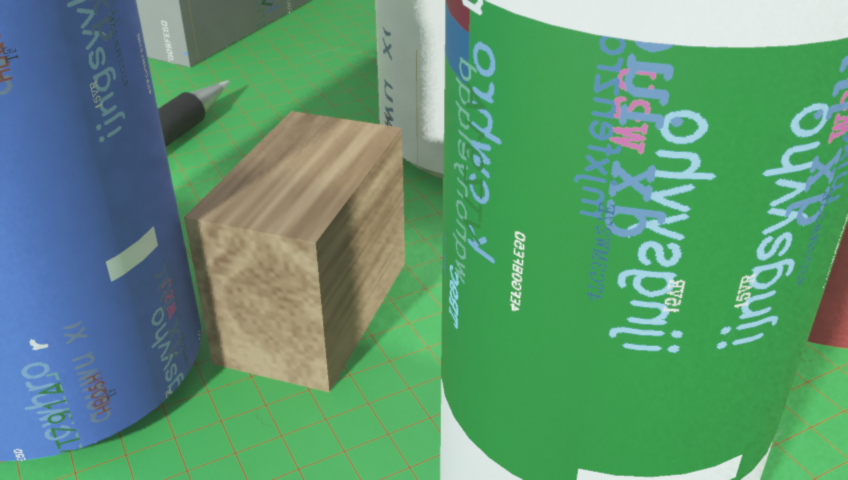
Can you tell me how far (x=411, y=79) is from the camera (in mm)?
271

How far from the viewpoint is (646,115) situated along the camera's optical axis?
0.311 ft

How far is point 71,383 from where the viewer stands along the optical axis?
17.7 cm

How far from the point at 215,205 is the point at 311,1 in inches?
10.54

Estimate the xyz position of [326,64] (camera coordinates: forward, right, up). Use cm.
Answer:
(37.1, -4.2, 7.6)

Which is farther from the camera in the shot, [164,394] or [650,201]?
[164,394]

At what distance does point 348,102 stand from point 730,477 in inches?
9.43

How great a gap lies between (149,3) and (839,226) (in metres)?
0.315

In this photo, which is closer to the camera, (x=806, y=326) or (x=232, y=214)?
(x=806, y=326)

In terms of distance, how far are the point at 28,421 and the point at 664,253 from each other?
5.46 inches

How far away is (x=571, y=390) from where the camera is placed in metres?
0.121

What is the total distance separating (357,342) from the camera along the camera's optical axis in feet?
0.730

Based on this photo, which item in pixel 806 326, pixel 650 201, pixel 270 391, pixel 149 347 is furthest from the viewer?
pixel 270 391

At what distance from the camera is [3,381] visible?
6.73 inches

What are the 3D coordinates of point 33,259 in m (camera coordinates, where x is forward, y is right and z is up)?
(0.159, -0.073, -0.004)

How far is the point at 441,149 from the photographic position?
27.8 centimetres

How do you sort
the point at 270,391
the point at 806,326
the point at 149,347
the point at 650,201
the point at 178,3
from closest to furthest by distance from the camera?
the point at 650,201
the point at 806,326
the point at 149,347
the point at 270,391
the point at 178,3

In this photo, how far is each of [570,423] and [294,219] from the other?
0.088m

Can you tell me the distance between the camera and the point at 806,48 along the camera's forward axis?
0.090 meters

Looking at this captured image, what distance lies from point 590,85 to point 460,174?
0.095 ft

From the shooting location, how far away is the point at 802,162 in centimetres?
9.9

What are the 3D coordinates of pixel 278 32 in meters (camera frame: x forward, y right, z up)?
(0.402, -0.068, 0.098)

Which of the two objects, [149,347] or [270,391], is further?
[270,391]
